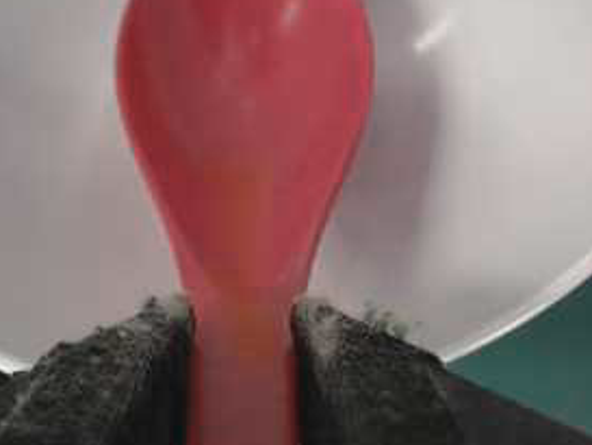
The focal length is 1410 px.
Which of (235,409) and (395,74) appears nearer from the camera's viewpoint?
(235,409)

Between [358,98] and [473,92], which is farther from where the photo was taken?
[473,92]

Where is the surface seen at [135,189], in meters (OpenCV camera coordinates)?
(-0.025, -0.005, 0.215)

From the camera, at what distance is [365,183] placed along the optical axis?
8.61 inches

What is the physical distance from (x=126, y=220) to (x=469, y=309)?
0.178 ft

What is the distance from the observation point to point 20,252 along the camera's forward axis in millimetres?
203

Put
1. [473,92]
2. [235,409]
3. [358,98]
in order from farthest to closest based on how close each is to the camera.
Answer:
[473,92] → [358,98] → [235,409]

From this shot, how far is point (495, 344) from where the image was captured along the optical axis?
25.3 cm

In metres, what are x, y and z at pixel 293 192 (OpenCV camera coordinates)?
(0.000, -0.004, 0.180)

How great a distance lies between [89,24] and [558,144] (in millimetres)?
78

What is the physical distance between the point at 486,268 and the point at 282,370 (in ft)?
0.150

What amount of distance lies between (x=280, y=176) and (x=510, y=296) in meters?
0.036

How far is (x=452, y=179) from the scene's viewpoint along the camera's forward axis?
0.700 ft

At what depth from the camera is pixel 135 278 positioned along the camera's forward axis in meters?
0.205

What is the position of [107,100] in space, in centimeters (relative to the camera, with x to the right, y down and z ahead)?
(-3.0, -1.9, 22.4)

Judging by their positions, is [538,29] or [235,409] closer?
[235,409]

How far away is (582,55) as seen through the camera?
206 mm

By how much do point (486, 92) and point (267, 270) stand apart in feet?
0.200

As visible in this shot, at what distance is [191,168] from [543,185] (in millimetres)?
52

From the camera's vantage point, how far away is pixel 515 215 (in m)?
0.201

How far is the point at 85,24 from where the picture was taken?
0.228 m

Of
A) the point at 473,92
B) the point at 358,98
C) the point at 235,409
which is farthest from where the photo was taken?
the point at 473,92

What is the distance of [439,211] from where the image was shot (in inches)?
8.29
